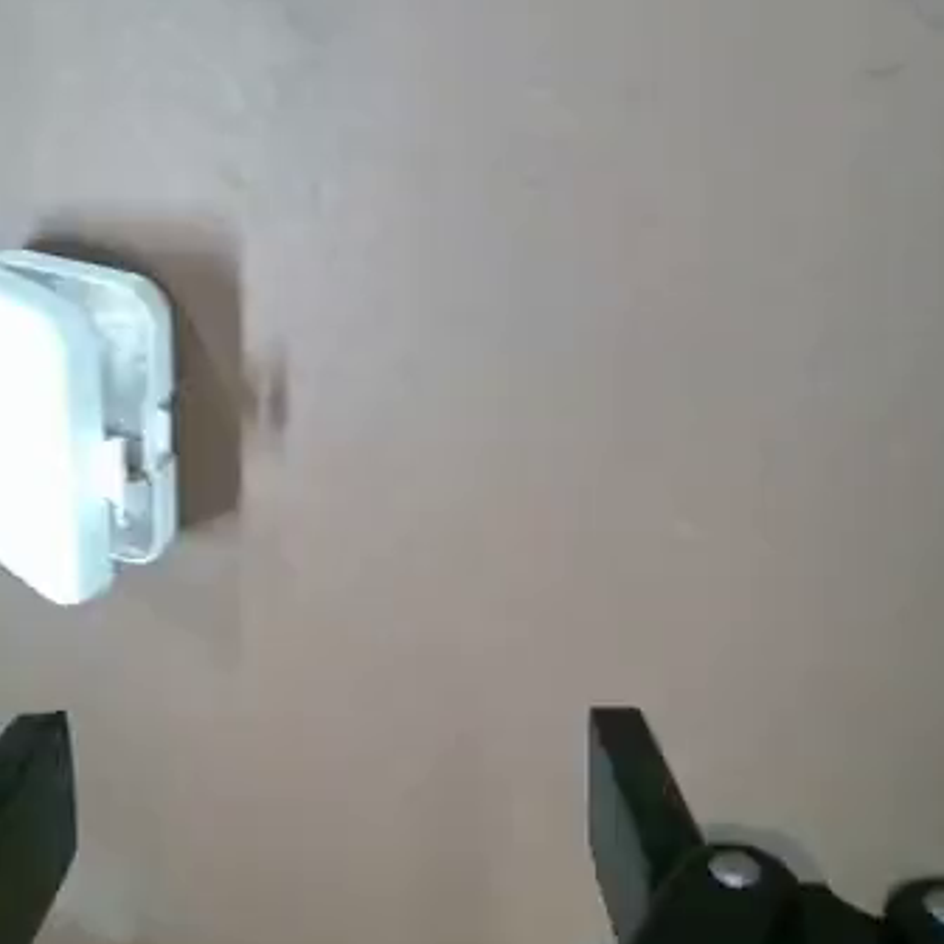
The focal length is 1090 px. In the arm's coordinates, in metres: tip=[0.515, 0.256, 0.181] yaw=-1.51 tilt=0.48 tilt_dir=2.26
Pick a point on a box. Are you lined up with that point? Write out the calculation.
Box: at (51, 420)
Where the gripper would land: (616, 321)
Gap right in the image ≈ -0.167 m
Gap up in the image ≈ -0.040 m
Image right, in the arm's axes = (cos(yaw), sin(yaw)) = (cos(-1.51), sin(-1.51)) = (0.061, -0.998)
Image up, in the arm's axes = (-sin(yaw), cos(yaw)) = (0.998, 0.061)
Move = gap right × image right + gap up × image up = -0.167 × (0.061, -0.998) + (-0.040) × (0.998, 0.061) = (-0.050, 0.164) m
Goal = tip + move = (0.515, 0.256) + (-0.050, 0.164) = (0.465, 0.420) m
Length of the move = √((-0.050)² + 0.164²) = 0.171 m
Lined up (within 0.02 m)? 0.171 ≥ 0.02, so no
